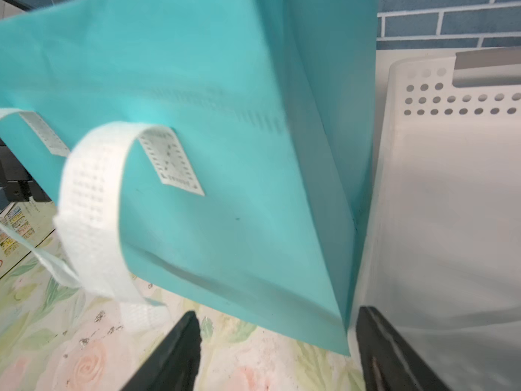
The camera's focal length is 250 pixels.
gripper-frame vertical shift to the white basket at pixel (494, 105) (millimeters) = up 27
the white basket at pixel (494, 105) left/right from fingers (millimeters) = right 246
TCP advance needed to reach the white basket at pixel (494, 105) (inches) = 8.9
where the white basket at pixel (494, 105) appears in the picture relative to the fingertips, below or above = above
